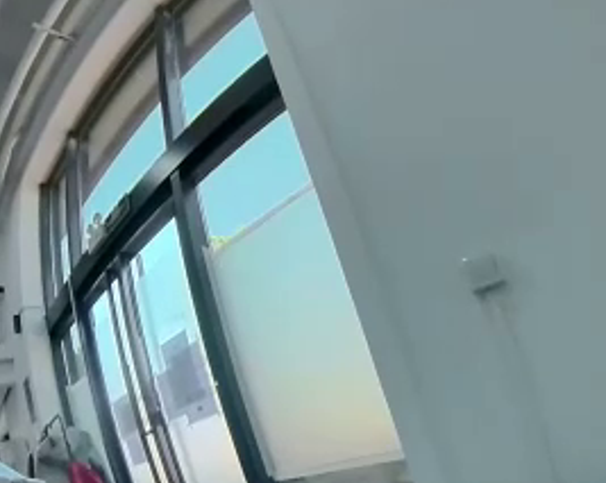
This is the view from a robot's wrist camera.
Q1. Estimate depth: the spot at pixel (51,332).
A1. About 3.13 m from the camera.

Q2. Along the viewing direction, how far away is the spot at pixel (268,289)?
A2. Close to 1.59 m.

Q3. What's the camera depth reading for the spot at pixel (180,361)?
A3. Roughly 1.88 m from the viewpoint.

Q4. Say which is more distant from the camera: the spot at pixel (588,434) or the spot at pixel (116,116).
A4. The spot at pixel (116,116) is the farther one.

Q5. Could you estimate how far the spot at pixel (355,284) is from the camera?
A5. 0.97 m.

